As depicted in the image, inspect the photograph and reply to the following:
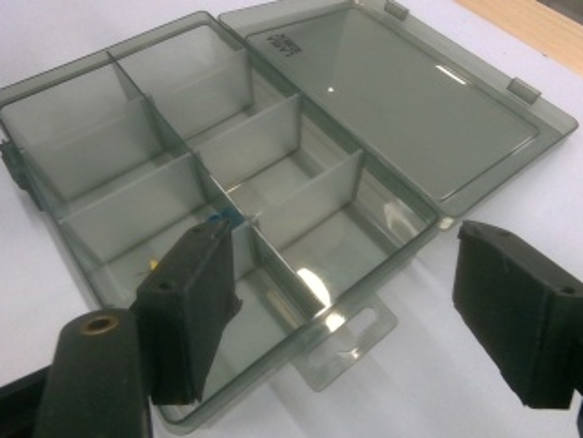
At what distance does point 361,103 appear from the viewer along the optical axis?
0.855 ft

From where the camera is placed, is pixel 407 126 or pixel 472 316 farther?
pixel 407 126

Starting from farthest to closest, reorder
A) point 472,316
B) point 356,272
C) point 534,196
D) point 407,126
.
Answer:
point 407,126 → point 534,196 → point 356,272 → point 472,316

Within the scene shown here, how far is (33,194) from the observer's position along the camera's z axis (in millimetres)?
201

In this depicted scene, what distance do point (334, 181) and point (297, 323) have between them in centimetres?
6.8

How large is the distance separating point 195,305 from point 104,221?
126 millimetres

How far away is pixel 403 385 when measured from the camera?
0.170 m

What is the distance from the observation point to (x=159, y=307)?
6.7 cm

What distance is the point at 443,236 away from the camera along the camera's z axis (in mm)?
208

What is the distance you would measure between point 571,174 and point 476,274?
192 millimetres

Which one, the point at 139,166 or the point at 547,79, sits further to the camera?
the point at 547,79

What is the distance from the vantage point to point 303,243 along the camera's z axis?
205mm

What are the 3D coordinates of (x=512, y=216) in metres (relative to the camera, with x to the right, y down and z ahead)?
(0.123, -0.002, 0.214)

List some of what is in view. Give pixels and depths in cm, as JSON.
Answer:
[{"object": "box", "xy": [197, 165], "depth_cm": 18.8}]

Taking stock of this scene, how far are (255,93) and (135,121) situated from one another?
7.4cm

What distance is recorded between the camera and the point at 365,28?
0.303 metres

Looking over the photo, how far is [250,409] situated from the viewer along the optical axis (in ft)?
0.545

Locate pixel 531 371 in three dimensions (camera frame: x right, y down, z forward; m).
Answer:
(0.043, 0.028, 0.069)
